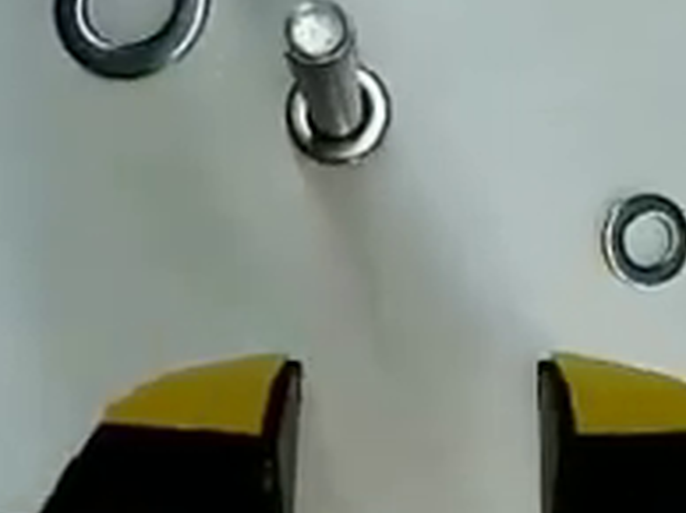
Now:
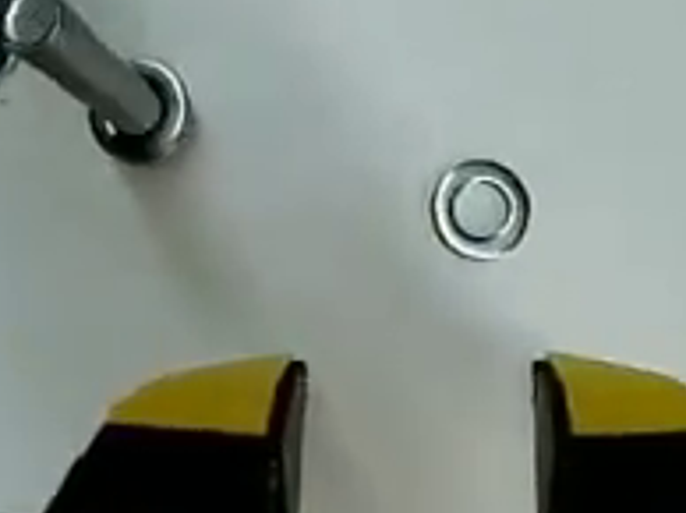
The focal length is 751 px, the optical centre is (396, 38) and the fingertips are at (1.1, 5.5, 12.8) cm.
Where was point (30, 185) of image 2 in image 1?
[192, 168]
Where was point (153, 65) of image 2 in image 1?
[360, 69]
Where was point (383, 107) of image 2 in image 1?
[556, 128]
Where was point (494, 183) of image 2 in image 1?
[662, 217]
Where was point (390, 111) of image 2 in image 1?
[562, 132]
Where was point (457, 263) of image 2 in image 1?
[617, 287]
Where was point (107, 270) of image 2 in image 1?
[275, 265]
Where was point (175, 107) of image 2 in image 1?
[375, 113]
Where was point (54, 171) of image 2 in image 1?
[227, 159]
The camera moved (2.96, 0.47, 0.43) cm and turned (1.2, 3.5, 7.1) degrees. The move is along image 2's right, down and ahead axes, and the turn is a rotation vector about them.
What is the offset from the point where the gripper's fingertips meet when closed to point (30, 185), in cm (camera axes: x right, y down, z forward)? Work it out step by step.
Match in image 1: (192, 168)
Lens distortion: too large to triangulate
Depth by eye ~ 13.7 cm
Right of the camera ~ -7.4 cm
Down from the camera ~ 3.0 cm
From the fingertips = (right, down, depth) - fingertips = (-7.4, 3.0, 13.7) - (1.1, 5.5, 12.8) = (-8.5, -2.5, 0.9) cm
Between the fingers? no
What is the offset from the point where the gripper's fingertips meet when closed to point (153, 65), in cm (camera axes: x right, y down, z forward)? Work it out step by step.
Match in image 1: (360, 69)
Lens distortion: small
Without the rotation = (360, 69) rotated by (-1.2, -3.5, -7.1) degrees = (319, 92)
Disparity in x = 319 - 153 = 166 px
Pixels from centre = 319 - 396 = -77 px
Depth = (focal length * move right - pixels from centre * move ahead) / disparity = (751 * 2.96 - (-77) * 0.43) / 166 = (2222.96 - (-33.11)) / 166 = 2256.07 / 166 = 13.6 cm
Right of the camera ~ -4.6 cm
Down from the camera ~ 0.5 cm
From the fingertips = (right, down, depth) - fingertips = (-4.6, 0.5, 13.6) - (1.1, 5.5, 12.8) = (-5.7, -5.0, 0.8) cm
Between the fingers? no
